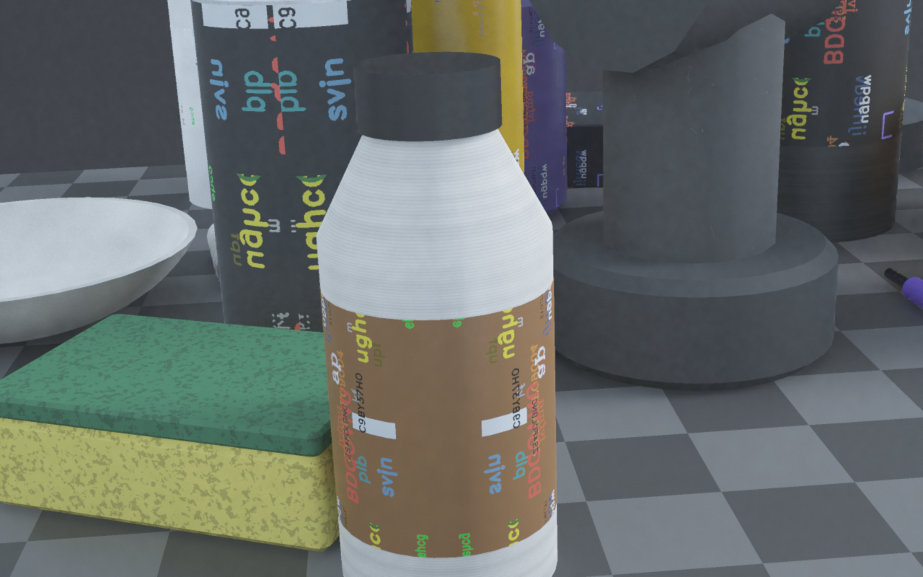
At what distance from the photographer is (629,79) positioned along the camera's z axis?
0.37m

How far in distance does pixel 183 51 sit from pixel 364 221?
363 millimetres

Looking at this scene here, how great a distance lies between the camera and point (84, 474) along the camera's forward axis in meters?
0.31

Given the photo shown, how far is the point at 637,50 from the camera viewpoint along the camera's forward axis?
0.35 metres

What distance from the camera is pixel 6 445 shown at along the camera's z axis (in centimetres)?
31.7

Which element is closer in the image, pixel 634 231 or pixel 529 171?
pixel 634 231

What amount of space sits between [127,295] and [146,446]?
13.9cm

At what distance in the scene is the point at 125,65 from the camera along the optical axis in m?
1.00

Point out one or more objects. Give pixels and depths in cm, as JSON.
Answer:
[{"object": "sponge", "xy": [177, 430], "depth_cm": 29.7}]

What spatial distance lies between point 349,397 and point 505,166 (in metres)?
0.06

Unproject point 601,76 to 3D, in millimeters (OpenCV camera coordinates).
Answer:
(115, -175, 1036)

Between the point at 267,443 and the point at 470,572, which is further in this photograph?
the point at 267,443

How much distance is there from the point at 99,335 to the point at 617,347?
0.15 m

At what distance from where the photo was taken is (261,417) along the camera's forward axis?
29.6cm

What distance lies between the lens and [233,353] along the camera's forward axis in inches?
13.21

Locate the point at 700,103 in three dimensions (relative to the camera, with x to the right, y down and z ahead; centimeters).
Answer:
(6.9, -5.4, 36.6)

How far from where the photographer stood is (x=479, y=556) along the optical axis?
0.27m
